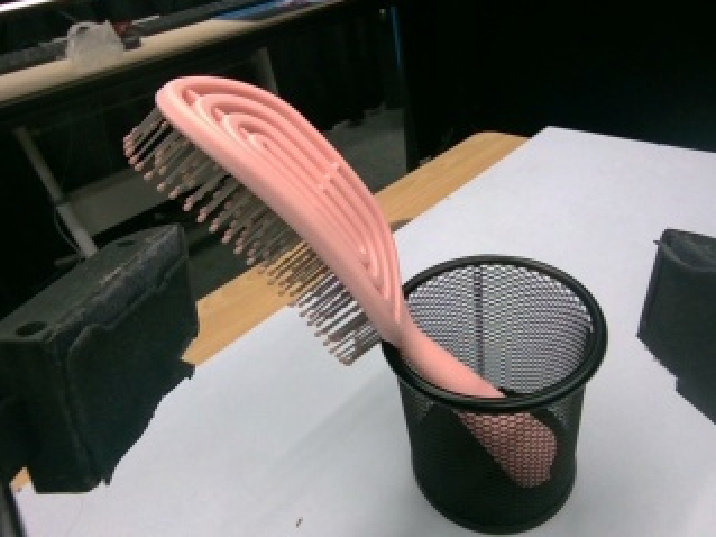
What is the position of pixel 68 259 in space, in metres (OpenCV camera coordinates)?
(-0.895, -0.028, 1.552)

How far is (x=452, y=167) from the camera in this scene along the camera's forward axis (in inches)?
22.95

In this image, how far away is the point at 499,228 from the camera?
0.426 meters

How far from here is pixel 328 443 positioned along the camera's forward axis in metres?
0.281

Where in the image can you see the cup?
(492,380)

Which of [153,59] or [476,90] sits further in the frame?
[476,90]

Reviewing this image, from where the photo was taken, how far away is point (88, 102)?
91.6 cm

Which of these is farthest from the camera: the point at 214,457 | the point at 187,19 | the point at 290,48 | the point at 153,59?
the point at 290,48

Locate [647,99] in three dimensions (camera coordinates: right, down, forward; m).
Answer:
(0.658, -0.382, 1.065)

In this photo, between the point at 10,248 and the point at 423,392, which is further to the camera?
the point at 10,248

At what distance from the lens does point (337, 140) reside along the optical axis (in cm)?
238.3

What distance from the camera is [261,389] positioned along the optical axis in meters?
0.324

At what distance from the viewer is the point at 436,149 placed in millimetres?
1569

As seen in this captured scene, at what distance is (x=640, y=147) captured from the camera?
1.642ft

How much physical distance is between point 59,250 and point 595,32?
62.94 inches

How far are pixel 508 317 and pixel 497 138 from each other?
0.443 metres

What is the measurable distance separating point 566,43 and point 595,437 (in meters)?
1.191

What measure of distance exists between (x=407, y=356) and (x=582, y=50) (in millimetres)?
1227

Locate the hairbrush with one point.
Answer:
[290,189]
